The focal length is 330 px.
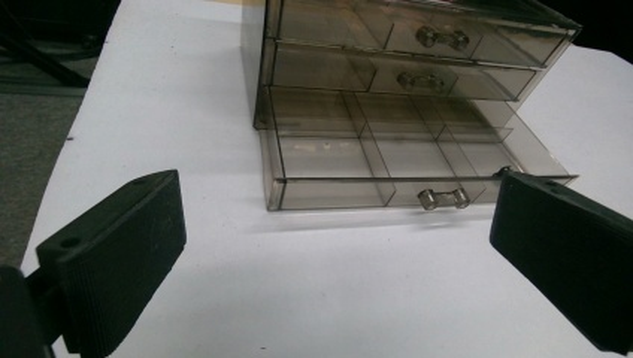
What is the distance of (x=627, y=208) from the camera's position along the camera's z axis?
11.03 inches

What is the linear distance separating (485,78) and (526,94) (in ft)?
0.177

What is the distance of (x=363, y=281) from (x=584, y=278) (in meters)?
0.122

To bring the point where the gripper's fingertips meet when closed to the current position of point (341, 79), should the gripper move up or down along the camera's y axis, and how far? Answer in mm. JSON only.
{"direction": "up", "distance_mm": 72}

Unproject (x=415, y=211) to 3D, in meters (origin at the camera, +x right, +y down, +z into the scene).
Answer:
(0.069, 0.022, 0.225)

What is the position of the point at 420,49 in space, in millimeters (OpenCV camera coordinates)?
(71, -89, 223)

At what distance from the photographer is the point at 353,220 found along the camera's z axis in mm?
209

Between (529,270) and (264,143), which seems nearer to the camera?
(529,270)

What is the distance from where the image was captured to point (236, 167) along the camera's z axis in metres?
0.219

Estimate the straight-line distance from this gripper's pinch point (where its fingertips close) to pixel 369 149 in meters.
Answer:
0.150

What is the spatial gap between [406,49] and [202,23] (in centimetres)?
23.4

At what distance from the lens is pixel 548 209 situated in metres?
0.078

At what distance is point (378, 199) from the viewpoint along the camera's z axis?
212 mm

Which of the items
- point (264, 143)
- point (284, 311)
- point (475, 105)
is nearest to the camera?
point (284, 311)

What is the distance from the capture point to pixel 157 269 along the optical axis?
0.078 m

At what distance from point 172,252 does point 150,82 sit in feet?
0.729

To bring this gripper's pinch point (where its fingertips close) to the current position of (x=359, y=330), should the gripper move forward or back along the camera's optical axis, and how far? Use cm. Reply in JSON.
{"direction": "forward", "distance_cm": 5.2}

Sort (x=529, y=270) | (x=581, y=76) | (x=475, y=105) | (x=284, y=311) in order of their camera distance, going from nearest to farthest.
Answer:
(x=529, y=270) < (x=284, y=311) < (x=475, y=105) < (x=581, y=76)

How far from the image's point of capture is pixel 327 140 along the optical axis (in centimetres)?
25.3

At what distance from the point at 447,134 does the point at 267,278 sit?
0.211 meters

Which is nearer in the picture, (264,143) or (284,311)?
(284,311)

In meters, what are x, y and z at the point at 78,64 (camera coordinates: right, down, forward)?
(-0.911, -0.438, 1.228)

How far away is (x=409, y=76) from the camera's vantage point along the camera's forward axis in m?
0.239

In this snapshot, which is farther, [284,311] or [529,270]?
[284,311]

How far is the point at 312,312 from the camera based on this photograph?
0.165m

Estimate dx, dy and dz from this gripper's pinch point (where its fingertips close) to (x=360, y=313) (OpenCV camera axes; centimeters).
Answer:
(1.3, 6.9, 5.7)

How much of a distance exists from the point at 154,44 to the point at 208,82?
75 mm
